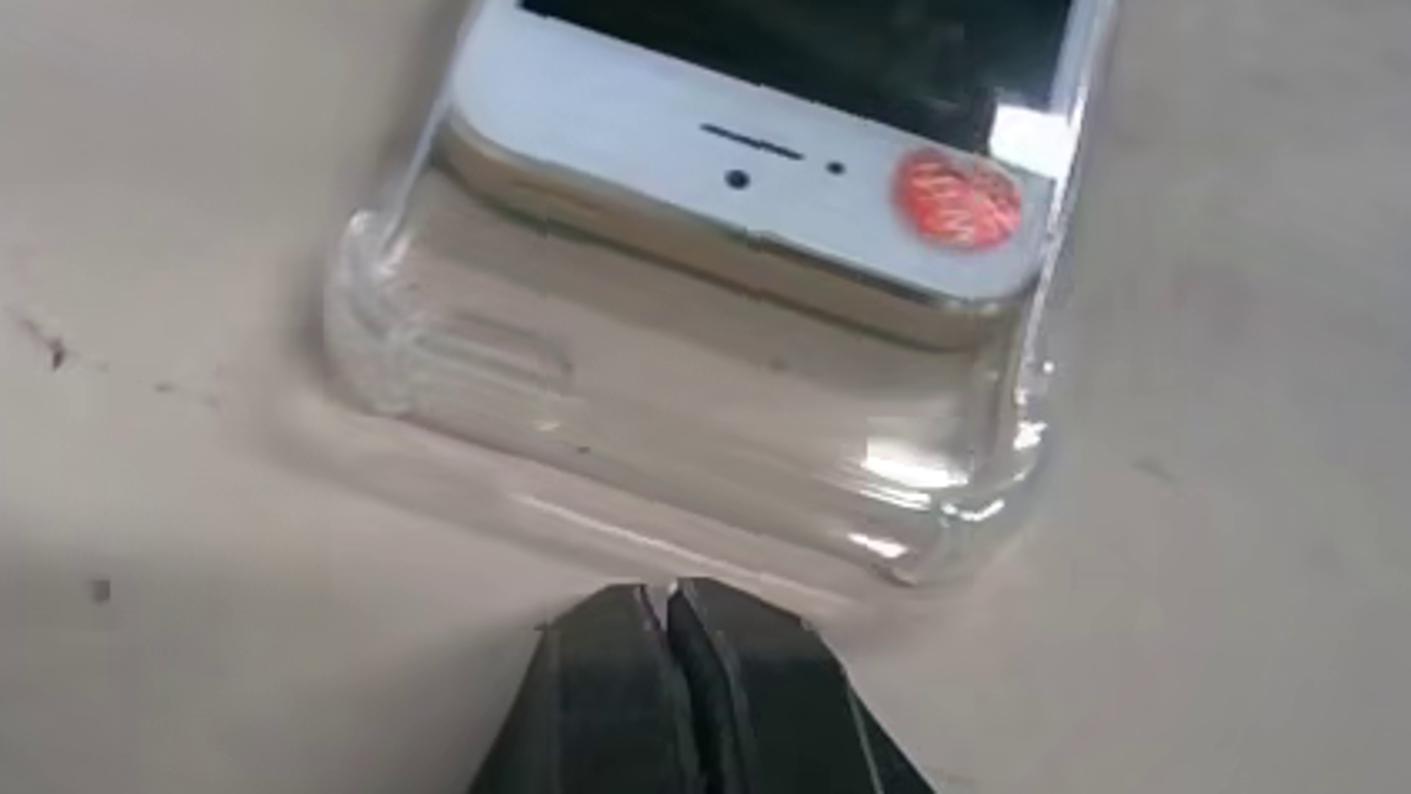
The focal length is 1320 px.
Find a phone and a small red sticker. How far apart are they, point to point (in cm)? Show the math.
Phone: at (782, 45), depth ≈ 11.4 cm
Small red sticker: at (959, 201), depth ≈ 10.9 cm
Difference across the image ≈ 2.1 cm
Depth difference = 11.4 − 10.9 = 0.5 cm
Distance = √(difference across the image² + depth difference²) = √(2.1² + 0.5²) = 2.2 cm
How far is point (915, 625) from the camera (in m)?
0.107
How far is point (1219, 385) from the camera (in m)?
0.118
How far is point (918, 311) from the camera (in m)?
0.107
